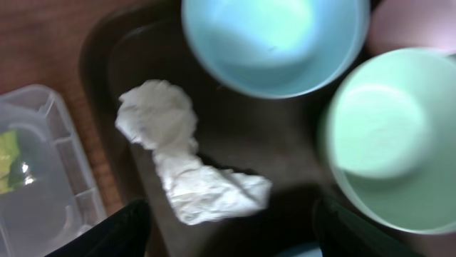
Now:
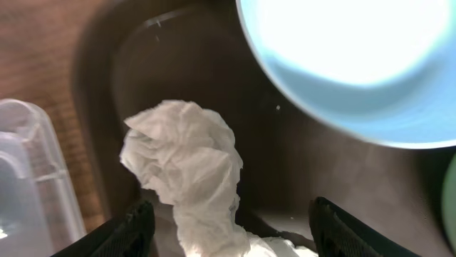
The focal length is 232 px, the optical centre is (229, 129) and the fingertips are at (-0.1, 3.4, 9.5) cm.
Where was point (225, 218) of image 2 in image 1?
[185, 153]
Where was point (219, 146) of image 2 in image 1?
[181, 108]
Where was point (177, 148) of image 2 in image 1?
[155, 110]
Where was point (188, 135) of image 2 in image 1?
[161, 101]
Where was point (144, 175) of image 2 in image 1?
[133, 132]
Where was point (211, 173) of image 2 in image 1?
[176, 124]
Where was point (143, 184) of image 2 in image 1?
[133, 139]
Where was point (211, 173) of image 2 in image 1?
[175, 124]
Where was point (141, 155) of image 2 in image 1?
[131, 118]
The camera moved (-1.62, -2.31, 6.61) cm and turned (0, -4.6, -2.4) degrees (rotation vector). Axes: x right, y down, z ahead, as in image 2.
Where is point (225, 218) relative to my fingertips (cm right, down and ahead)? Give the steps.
Same point in image 1: (185, 153)
Lens distortion: small
Corrected for the turn = (185, 153) rotated by (0, 4.6, 2.4) degrees = (203, 151)
Shift in y = 151 - 218 = -67 px
Pixels from centre = 151 - 129 = 22 px
Depth = (focal length · move down - pixels from centre · move ahead) / shift = (232 · (-2.31) - 22 · 6.61) / (-67) = (-535.92 - 145.42) / (-67) = -681.34 / (-67) = 10.2 cm
Right of the camera = (x - centre x) · depth / focal length = (225 - 229) · 10.2 / 232 = -0.2 cm
Down from the camera = (y - centre y) · depth / focal length = (218 - 129) · 10.2 / 232 = 3.9 cm
Offset = (right, down, depth) - fingertips = (-0.2, 3.9, 10.2) - (-0.1, 3.4, 9.5) = (-0.1, 0.5, 0.7) cm
Is that point where the fingertips would close? yes
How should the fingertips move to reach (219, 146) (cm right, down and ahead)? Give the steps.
Same point in image 1: (181, 108)
Lens distortion: small
Corrected for the turn = (181, 108) rotated by (0, 4.6, 2.4) degrees = (201, 107)
Shift in y = 107 - 146 = -39 px
Pixels from centre = 107 - 129 = -22 px
Depth = (focal length · move down - pixels from centre · move ahead) / shift = (232 · (-2.31) - (-22) · 6.61) / (-39) = (-535.92 - (-145.42)) / (-39) = -390.5 / (-39) = 10.0 cm
Right of the camera = (x - centre x) · depth / focal length = (219 - 229) · 10.0 / 232 = -0.4 cm
Down from the camera = (y - centre y) · depth / focal length = (146 - 129) · 10.0 / 232 = 0.7 cm
Offset = (right, down, depth) - fingertips = (-0.4, 0.7, 10.0) - (-0.1, 3.4, 9.5) = (-0.3, -2.7, 0.5) cm
Is that point where the fingertips would close? no
